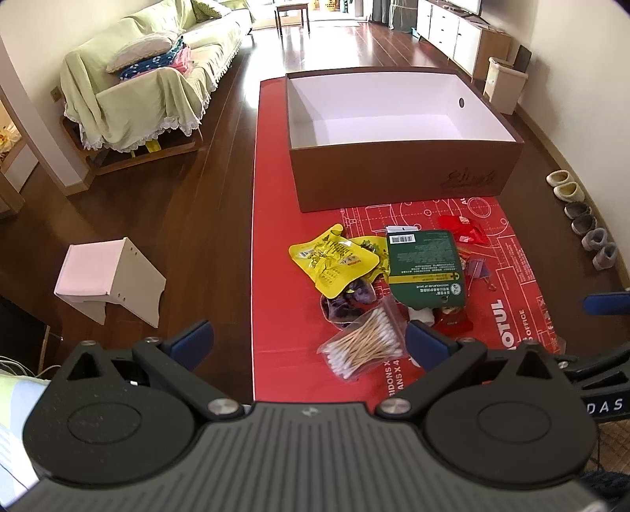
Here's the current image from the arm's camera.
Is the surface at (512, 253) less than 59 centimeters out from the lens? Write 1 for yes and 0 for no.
1
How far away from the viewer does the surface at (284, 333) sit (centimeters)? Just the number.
34.0
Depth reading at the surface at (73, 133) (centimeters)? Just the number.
128.9
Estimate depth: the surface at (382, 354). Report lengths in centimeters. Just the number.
29.7
